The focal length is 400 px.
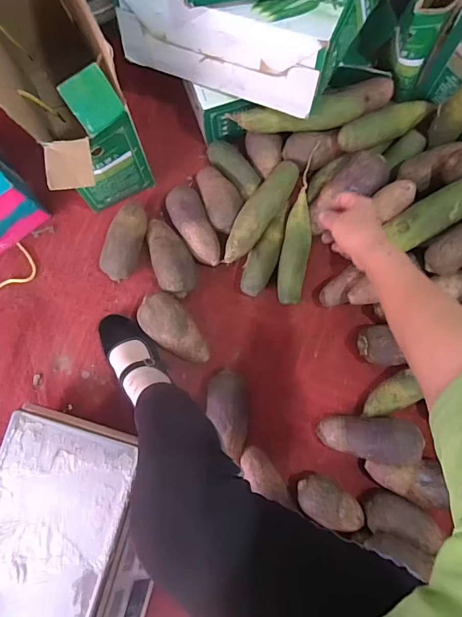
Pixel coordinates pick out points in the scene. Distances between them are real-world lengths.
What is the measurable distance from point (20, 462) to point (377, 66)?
0.974 meters

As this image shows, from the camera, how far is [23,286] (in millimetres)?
824

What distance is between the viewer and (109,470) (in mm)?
660

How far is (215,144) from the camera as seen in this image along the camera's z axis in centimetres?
82.4

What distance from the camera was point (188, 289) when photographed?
756 mm

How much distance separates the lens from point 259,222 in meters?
0.731

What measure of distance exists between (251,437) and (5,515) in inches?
17.07

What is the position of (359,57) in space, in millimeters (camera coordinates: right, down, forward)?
(243, -474, 757)

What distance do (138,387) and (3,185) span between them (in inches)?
17.16

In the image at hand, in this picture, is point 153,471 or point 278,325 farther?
point 278,325

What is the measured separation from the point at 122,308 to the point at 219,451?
0.450m

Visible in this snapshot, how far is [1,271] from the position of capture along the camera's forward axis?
32.41 inches

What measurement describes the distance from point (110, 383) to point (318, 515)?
44.8 cm

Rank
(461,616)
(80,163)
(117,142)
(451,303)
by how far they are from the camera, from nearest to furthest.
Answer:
1. (461,616)
2. (451,303)
3. (80,163)
4. (117,142)

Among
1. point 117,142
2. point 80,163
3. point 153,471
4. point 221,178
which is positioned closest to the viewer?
point 153,471

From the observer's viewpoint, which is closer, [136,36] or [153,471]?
[153,471]

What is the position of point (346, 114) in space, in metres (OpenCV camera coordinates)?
(0.209, -0.349, 0.723)

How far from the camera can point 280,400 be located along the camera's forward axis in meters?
0.779

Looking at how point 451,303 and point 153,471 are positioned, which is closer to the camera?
point 451,303

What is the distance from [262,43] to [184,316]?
0.457 m

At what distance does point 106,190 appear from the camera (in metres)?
0.762

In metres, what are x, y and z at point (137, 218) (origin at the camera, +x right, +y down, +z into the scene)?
(-0.181, -0.173, 0.772)

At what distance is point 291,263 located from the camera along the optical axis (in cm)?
75.9
